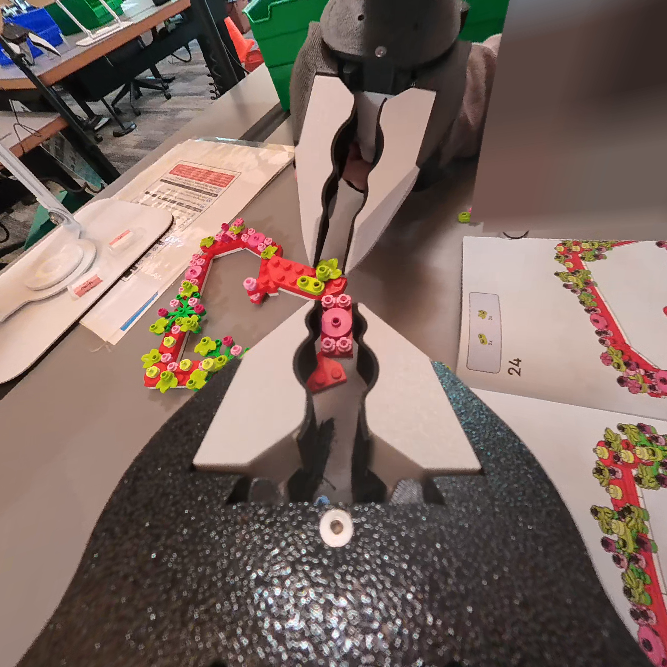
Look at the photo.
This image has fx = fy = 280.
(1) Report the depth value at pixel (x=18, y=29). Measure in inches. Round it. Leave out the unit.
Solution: 41
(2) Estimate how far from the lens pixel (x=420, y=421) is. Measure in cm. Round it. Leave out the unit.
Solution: 7
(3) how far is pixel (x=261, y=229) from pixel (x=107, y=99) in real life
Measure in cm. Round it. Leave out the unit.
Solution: 472
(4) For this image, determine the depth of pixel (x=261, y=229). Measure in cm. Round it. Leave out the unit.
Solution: 28
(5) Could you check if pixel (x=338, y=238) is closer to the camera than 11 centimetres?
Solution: nope
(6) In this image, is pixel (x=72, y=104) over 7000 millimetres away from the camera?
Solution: nope
